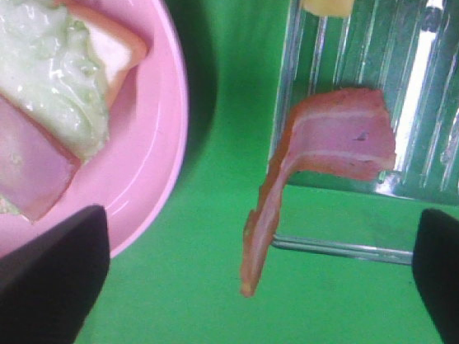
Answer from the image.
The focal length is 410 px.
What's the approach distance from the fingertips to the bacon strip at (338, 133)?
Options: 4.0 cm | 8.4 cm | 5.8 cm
8.4 cm
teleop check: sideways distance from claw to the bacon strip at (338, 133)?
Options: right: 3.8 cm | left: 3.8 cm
right: 3.8 cm
